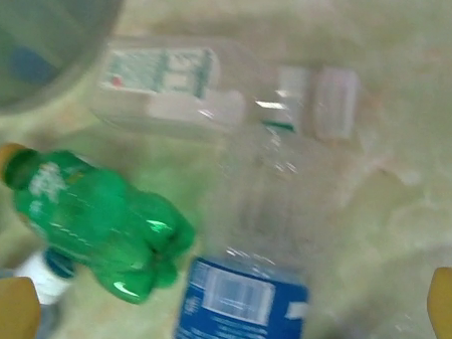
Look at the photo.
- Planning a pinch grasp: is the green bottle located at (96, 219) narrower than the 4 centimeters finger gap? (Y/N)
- N.
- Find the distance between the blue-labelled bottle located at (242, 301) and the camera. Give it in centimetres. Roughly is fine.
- Its depth is about 18 centimeters.
